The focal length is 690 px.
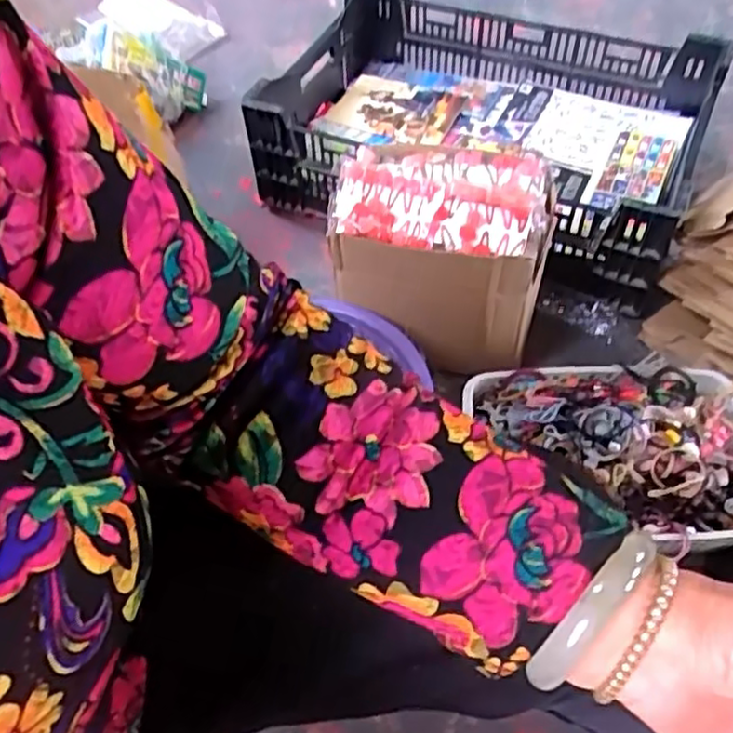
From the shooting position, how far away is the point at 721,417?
2.395ft

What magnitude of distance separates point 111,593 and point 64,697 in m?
0.03

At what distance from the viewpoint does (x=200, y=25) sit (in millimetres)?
1480

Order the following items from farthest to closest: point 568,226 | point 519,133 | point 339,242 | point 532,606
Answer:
point 519,133
point 568,226
point 339,242
point 532,606

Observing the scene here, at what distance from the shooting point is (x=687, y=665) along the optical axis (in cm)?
25.8

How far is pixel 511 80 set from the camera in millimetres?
1157

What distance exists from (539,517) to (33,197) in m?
0.21

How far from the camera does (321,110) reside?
1165mm

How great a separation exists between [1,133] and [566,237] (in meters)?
0.79

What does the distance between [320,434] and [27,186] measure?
14.4 centimetres

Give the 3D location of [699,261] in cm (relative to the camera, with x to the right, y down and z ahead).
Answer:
(40.3, -12.7, 83.8)

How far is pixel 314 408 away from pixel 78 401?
106mm

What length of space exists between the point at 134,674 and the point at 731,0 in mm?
1581

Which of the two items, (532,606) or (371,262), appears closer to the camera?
(532,606)

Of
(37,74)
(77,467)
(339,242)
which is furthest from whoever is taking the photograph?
(339,242)

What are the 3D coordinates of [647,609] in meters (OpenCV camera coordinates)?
(0.105, 0.091, 0.260)

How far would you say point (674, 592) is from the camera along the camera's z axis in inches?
10.37

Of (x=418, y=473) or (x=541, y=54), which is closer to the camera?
(x=418, y=473)

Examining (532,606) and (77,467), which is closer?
(77,467)

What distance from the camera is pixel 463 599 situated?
0.907 ft

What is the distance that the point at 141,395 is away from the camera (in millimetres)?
276

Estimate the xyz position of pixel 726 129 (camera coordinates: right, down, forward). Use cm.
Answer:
(63.4, -41.8, 121.7)

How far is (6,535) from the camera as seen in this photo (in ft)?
0.66
